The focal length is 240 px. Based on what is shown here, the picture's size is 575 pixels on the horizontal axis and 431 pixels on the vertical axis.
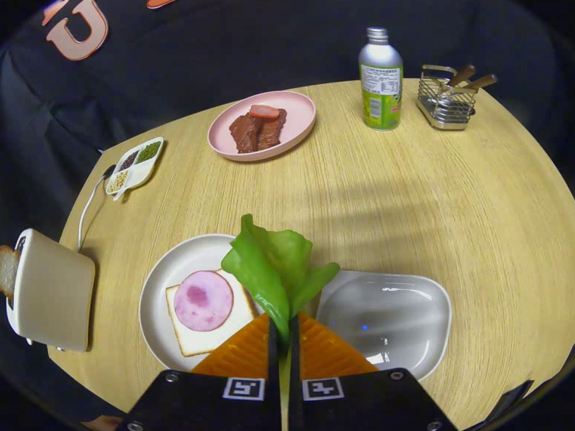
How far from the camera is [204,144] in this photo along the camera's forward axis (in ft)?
1.509

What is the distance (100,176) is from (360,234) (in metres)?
0.721

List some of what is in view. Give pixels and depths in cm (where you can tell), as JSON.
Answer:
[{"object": "metal bottle", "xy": [380, 88], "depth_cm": 27.3}, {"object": "white tray", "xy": [390, 319], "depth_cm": 20.5}, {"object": "cream toaster", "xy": [54, 289]}, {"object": "wooden table", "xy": [434, 208], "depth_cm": 26.1}, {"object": "pink plate", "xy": [290, 136]}, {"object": "bread slice", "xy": [4, 269]}]

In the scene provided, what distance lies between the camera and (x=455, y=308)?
7.60 inches

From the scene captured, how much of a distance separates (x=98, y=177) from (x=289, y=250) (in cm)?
70.6

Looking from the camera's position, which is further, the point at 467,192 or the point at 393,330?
the point at 467,192

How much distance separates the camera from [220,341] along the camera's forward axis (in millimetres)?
219

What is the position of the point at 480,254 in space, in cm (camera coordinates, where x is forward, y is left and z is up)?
(21.3, -22.6, -5.2)

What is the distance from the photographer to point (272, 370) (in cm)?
8.0

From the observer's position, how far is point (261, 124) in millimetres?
399

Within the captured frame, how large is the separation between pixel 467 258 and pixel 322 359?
230mm

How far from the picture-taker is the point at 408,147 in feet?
1.055

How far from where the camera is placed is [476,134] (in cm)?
30.1

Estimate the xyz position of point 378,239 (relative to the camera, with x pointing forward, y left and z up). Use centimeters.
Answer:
(26.2, -10.4, -3.1)

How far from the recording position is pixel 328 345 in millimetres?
101

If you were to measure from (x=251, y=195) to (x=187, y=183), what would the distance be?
0.140m

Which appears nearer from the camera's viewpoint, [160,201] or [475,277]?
[475,277]

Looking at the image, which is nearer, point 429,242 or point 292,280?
point 292,280
